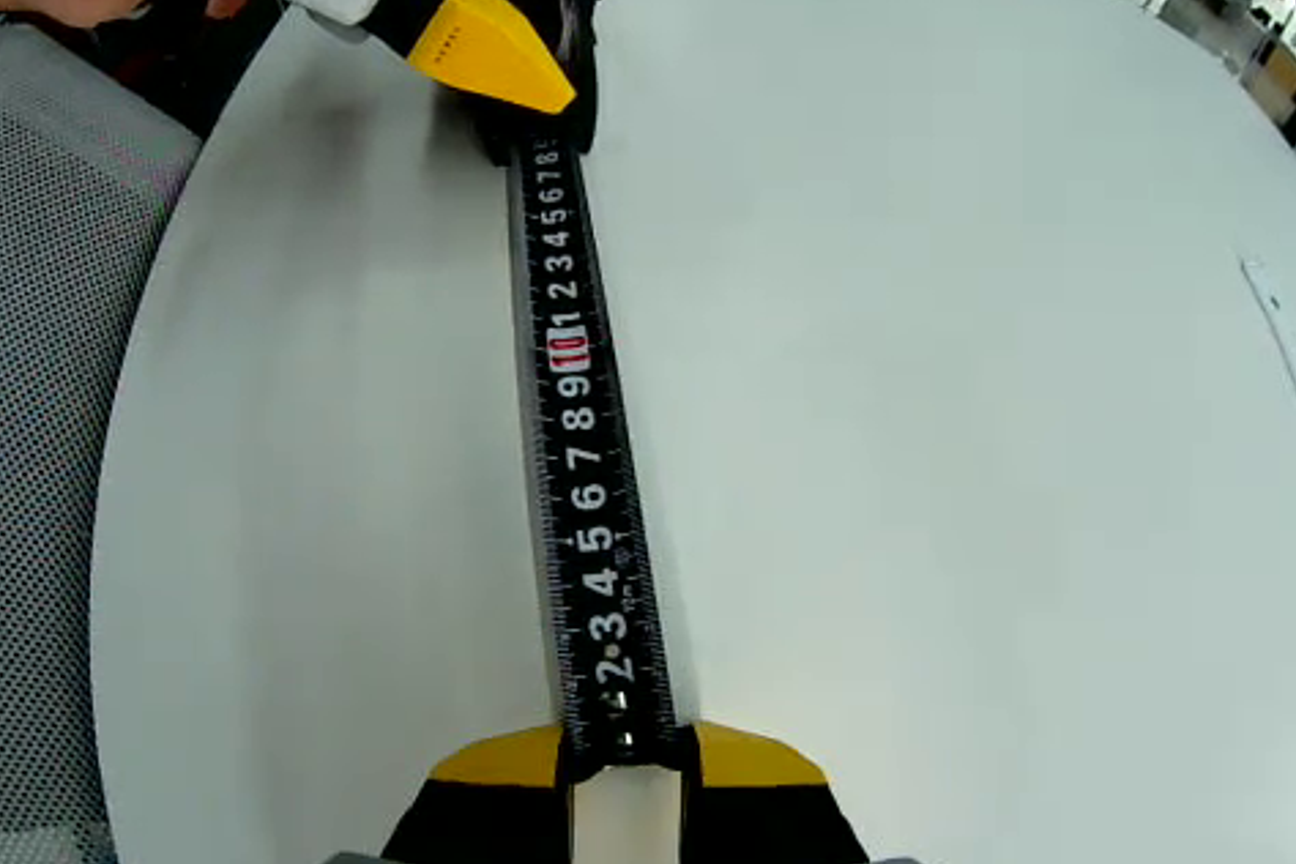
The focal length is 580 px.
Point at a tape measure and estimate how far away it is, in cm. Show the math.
Position in the image: (597, 570)
Edges: (530, 460), (627, 445)
Size in pixels = sqrt((627 - 530)^2 + (460 - 445)^2) = 98 px
Physical size: about 2.2 cm
Depth = focal length * physical size / size in pixels = 580 * 2.2 / 98 = 13.0 cm
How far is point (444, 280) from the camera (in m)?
0.17
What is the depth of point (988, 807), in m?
0.11
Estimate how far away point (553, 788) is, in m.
0.08
